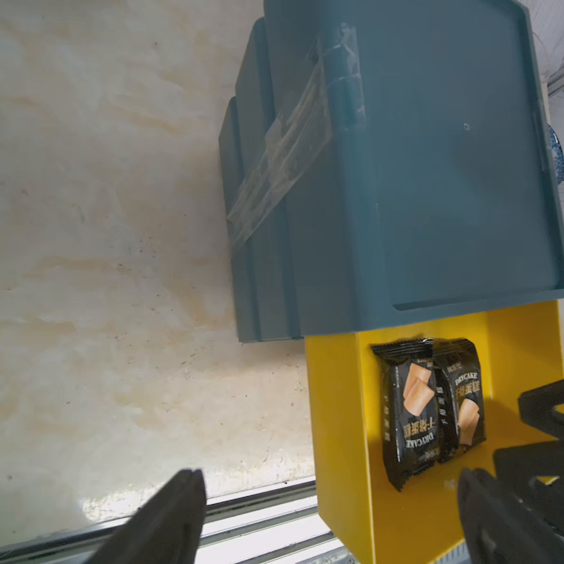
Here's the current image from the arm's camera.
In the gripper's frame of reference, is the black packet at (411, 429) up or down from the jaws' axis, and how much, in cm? The gripper should go 8.1 cm down.
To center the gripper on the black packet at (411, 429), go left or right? Easy: right.
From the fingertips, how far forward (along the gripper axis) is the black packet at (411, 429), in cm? 8.4 cm from the fingertips.
